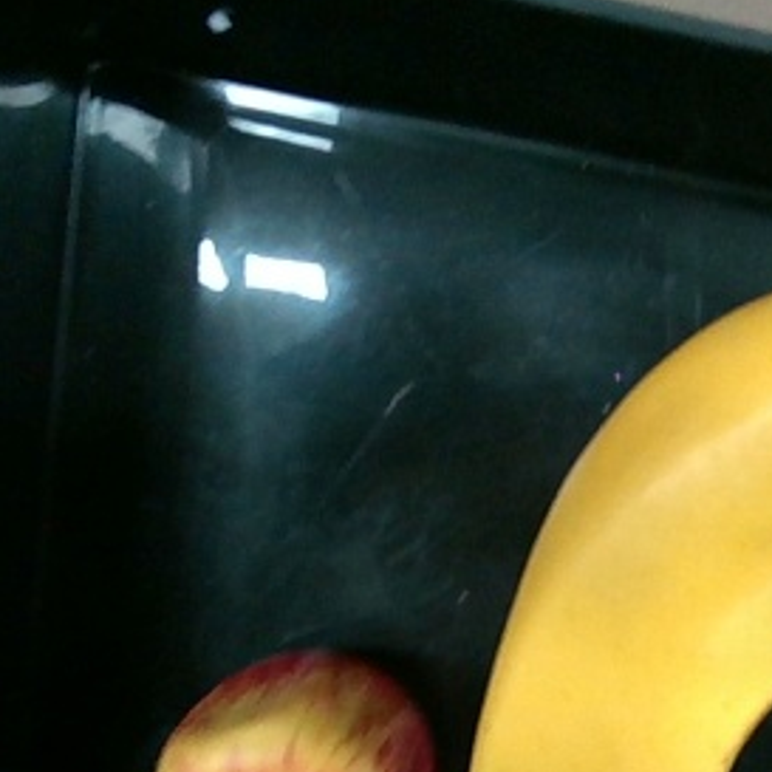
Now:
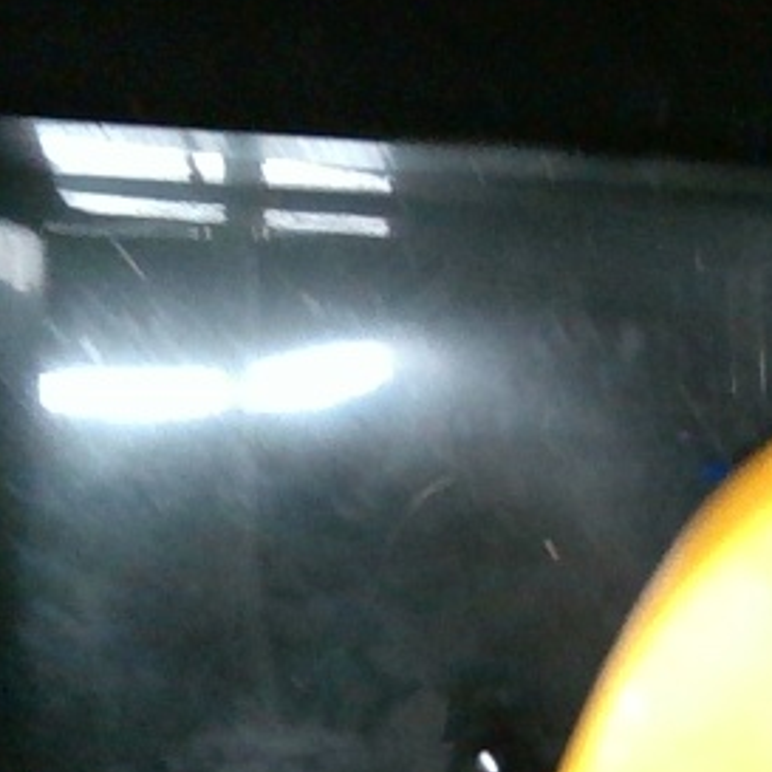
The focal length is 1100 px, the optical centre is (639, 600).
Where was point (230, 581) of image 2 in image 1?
[392, 409]
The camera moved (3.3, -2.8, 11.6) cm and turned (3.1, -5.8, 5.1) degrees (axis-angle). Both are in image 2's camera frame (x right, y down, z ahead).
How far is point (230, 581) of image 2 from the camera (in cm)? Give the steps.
Match in image 1: (392, 409)
Lens distortion: small
Without the rotation = (392, 409) rotated by (-3.1, 5.8, -5.1) degrees = (495, 490)
Disparity in x = 495 - 230 = 265 px
Pixels from centre = 495 - 639 = -144 px
Depth = (focal length × move right - pixels from centre × move ahead) / disparity = (1100 × 3.3 - (-144) × 11.6) / 265 = (3630 - (-1670.4)) / 265 = 5300.4 / 265 = 20.0 cm
